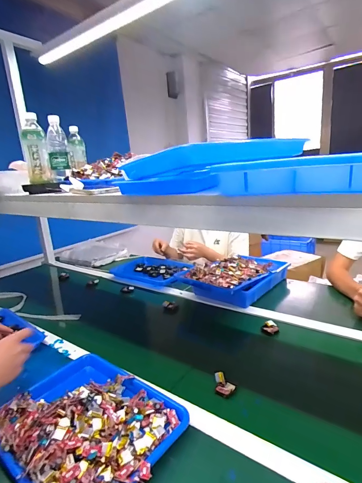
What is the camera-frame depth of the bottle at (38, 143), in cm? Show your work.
Edge pixels: (29, 112), (40, 183)
Physical size parallel to the image plane ≈ 21.0 cm
Apparent size = sqrt((40 - 29)^2 + (183 - 112)^2) = 72 px
Focal length ≈ 290 px
Depth = focal length * physical size / apparent size = 290 * 21.0 / 72 = 84.6 cm
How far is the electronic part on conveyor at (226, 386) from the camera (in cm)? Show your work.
Edge pixels: (222, 372), (222, 397)
Physical size parallel to the image plane ≈ 5.3 cm
Apparent size = 397 - 372 = 25 px
Depth = focal length * physical size / apparent size = 290 * 5.3 / 25 = 61.5 cm
